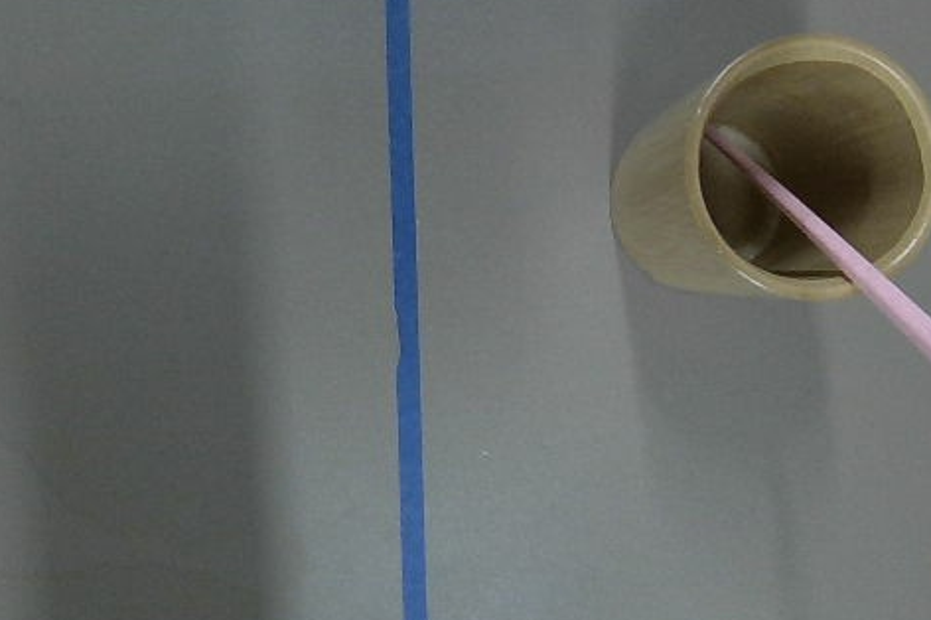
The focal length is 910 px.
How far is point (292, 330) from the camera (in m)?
0.39
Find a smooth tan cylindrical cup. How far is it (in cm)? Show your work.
Position in the image: (667, 202)
Edges: (771, 295), (786, 37)
Apparent size = √((786 - 771)² + (295 - 37)²) = 258 px
Physical size ≈ 7.8 cm
Depth = focal length × physical size / apparent size = 910 × 7.8 / 258 = 27.5 cm
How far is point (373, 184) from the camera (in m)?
0.39
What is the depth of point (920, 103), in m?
0.28
